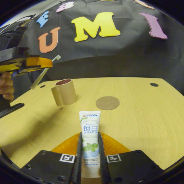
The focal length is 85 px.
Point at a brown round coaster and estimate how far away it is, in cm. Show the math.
Location: (107, 103)
Edges: (95, 103), (119, 103)
Apparent size = 119 - 95 = 24 px
Real size ~ 9.3 cm
Distance from the camera = focal length * real size / apparent size = 85 * 9.3 / 24 = 32.9 cm
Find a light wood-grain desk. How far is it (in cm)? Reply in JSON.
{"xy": [146, 123], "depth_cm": 19.8}
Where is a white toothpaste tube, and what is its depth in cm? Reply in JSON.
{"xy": [90, 136], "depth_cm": 12.3}
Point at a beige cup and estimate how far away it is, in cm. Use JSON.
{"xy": [66, 92], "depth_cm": 31.7}
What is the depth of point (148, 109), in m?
0.246
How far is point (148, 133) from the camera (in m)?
0.167
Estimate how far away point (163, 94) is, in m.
0.301
